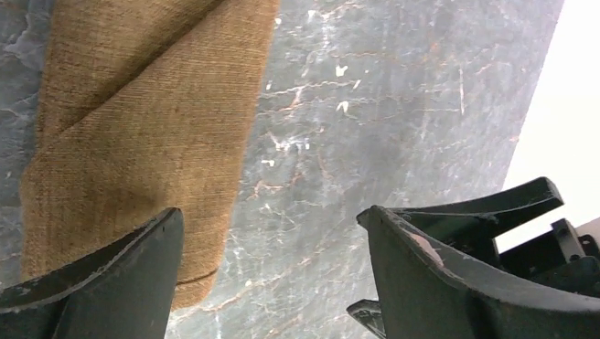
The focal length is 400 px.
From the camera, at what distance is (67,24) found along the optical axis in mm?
118

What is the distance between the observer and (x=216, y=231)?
182 mm

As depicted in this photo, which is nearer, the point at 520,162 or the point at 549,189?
the point at 549,189

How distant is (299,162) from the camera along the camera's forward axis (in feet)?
0.795

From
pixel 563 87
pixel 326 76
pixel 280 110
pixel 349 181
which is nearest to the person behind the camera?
pixel 280 110

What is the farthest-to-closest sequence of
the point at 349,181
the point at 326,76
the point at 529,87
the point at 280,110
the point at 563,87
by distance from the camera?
the point at 563,87 > the point at 529,87 > the point at 349,181 > the point at 326,76 > the point at 280,110

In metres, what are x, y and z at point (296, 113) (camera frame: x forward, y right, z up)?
(0.227, -0.002, 0.032)

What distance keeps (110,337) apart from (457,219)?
22.9cm

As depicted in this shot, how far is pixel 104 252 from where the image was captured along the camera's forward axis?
0.097 metres

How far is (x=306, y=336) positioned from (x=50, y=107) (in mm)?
258

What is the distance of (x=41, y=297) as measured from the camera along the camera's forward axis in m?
0.070

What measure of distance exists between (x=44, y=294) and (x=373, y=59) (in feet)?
0.807

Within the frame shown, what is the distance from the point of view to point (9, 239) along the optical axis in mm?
128

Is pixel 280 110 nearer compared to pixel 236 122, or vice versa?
pixel 236 122

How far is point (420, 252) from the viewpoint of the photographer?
100 millimetres

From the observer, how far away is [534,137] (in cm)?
74.6

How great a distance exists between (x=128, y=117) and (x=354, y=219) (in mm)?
219

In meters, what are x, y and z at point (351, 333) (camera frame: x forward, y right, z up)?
(0.382, 0.049, -0.158)

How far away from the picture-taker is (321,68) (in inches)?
9.19

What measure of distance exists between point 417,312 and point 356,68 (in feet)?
0.630

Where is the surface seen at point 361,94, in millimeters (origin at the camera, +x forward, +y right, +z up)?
(275, 42, 52)

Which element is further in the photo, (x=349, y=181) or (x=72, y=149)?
(x=349, y=181)

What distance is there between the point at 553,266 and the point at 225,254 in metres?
0.200
